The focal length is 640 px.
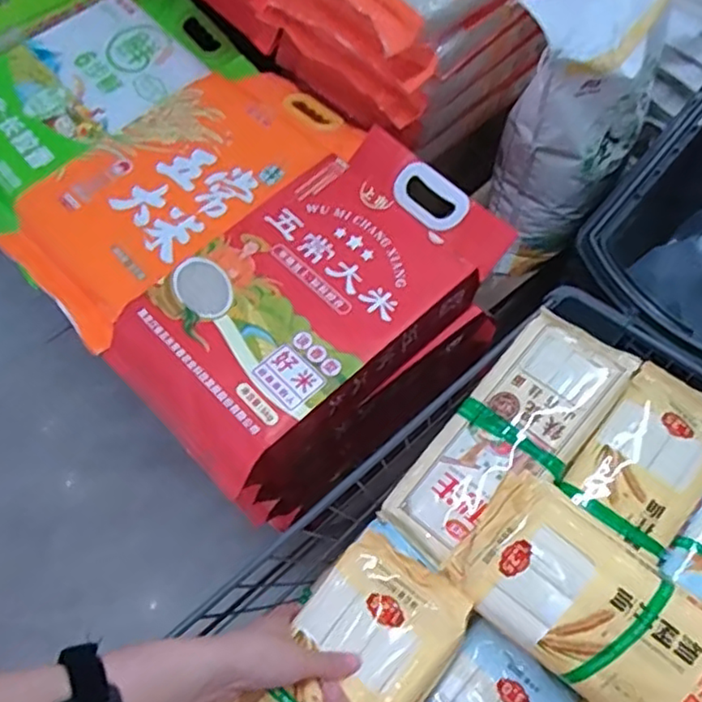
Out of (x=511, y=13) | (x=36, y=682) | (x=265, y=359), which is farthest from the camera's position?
(x=511, y=13)

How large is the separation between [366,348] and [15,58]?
0.742 m

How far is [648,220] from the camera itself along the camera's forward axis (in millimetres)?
1202

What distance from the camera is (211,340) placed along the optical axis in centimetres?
71.5

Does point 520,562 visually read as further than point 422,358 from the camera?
No

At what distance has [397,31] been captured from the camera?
779 mm

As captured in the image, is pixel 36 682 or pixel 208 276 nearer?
pixel 36 682

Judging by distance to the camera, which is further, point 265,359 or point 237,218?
point 237,218

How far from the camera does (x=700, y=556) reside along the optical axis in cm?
58.0

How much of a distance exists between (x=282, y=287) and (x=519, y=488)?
0.359 m

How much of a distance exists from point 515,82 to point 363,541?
0.761 m

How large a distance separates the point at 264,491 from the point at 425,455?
0.700ft

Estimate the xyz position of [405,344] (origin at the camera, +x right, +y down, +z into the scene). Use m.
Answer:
(0.064, -0.006, 0.753)

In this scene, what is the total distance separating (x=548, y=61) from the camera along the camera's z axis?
2.604 feet

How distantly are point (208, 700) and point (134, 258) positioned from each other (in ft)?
1.804

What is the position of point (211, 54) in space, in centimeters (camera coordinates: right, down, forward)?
(-21.9, -46.2, 106.8)

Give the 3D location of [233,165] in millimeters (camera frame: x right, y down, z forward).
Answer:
(-156, -241, 880)

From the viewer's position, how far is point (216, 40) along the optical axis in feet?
3.492

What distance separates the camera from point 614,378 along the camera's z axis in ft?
2.031

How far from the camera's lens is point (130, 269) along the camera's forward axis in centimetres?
78.8

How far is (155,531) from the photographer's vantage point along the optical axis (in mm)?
1432

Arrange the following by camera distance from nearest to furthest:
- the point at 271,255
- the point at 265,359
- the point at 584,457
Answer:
the point at 584,457, the point at 265,359, the point at 271,255

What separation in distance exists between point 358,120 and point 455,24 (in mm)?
187
